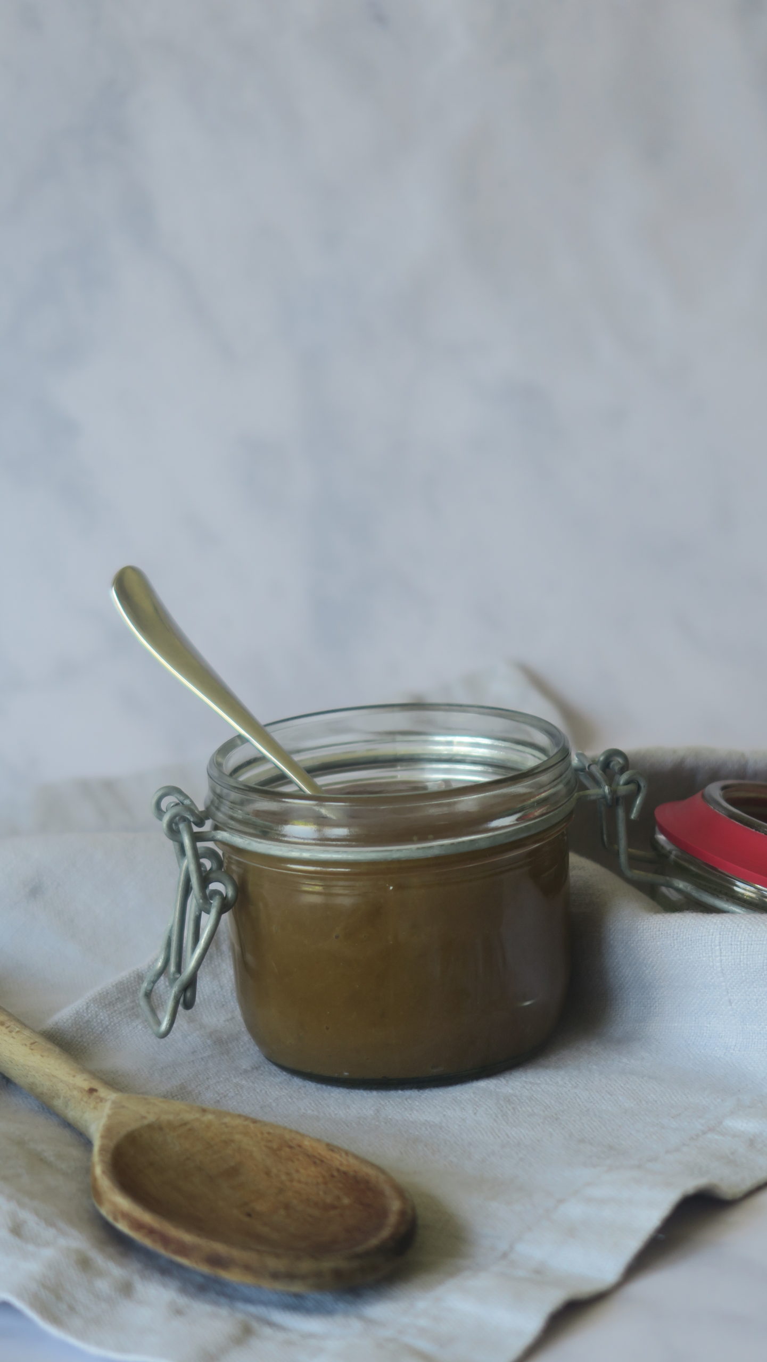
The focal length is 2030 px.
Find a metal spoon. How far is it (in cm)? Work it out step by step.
Location: (196, 667)
Endpoints: (115, 578), (311, 793)
Size in the image = √((311 - 115)² + (793 - 578)²) = 291 px
True size ≈ 7.7 cm
Distance from the camera = focal length × true size / size in the image = 2030 × 7.7 / 291 = 53.7 cm
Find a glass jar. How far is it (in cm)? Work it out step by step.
Location: (401, 889)
Endpoints: (373, 1083), (422, 707)
Size in the image = √((422 - 373)² + (1083 - 707)²) = 379 px
True size ≈ 9.6 cm
Distance from the camera = focal length × true size / size in the image = 2030 × 9.6 / 379 = 51.4 cm
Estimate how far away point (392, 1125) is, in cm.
49.9
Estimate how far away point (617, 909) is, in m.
0.548
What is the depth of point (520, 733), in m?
0.574
